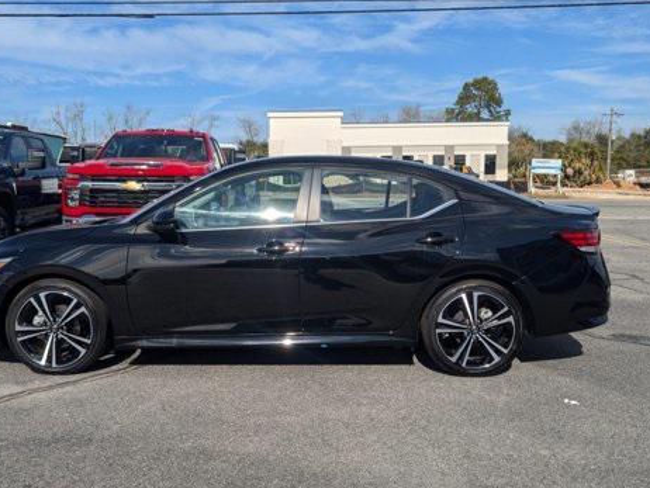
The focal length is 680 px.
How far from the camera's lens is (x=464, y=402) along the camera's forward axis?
4.52 metres

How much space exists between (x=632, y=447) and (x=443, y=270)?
1691mm

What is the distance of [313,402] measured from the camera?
4457 millimetres

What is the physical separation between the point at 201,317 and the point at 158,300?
1.10 ft

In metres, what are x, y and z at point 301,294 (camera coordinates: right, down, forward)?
(-0.17, 0.36, 4.86)

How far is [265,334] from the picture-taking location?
4923 millimetres

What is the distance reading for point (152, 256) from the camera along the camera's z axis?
190 inches

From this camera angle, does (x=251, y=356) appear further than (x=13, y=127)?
No

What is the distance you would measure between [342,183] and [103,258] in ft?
6.02

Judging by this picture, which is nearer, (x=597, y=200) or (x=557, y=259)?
(x=557, y=259)

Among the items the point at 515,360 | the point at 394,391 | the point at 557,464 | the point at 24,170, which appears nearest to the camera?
the point at 557,464

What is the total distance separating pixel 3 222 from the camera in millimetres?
10515

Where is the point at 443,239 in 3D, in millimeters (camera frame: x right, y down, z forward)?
(861, -29, 4959)

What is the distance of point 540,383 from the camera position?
16.2 feet

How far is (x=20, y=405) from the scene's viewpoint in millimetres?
4341

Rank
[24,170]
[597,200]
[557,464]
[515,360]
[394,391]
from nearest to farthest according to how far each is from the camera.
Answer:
[557,464] < [394,391] < [515,360] < [24,170] < [597,200]

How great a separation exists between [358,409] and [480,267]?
4.69 ft

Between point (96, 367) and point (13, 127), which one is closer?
point (96, 367)

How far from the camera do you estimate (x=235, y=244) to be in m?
4.85

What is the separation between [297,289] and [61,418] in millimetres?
1787

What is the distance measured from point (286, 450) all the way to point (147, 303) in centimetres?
170

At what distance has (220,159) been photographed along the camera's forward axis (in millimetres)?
11296

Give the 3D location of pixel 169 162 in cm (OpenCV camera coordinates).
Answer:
(-217, -114, 942)
